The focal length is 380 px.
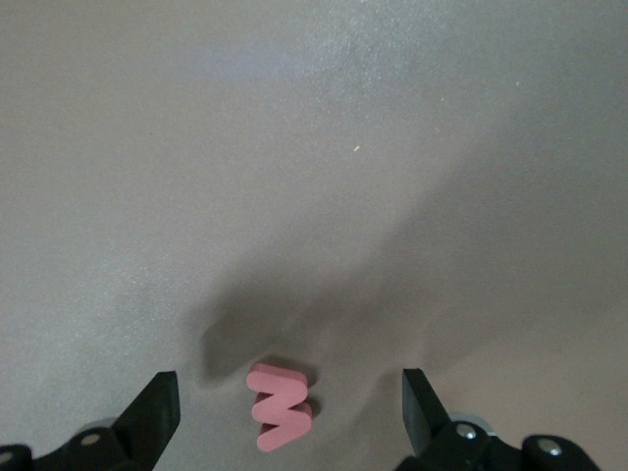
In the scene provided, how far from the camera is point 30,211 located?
0.15 metres

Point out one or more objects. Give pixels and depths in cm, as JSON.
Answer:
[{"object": "pink letter", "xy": [284, 406], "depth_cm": 15.8}]

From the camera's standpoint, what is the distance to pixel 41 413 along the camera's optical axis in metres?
0.17

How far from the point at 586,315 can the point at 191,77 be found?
0.19 metres

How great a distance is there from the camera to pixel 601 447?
17.1cm

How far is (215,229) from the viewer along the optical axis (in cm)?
15.7

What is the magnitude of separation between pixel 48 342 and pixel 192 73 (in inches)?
5.11

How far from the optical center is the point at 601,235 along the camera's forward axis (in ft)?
0.52

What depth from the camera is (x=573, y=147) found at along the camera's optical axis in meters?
0.15

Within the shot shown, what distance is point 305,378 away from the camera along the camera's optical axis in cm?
16.2

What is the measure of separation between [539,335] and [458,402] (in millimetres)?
46

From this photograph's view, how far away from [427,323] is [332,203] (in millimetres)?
66

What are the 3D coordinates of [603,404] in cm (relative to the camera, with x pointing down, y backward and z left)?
(7.5, -16.9, -12.9)

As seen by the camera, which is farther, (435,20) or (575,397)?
(575,397)

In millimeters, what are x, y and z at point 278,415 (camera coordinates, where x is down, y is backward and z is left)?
(75, -158, 16)

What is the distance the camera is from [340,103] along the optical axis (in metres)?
0.15
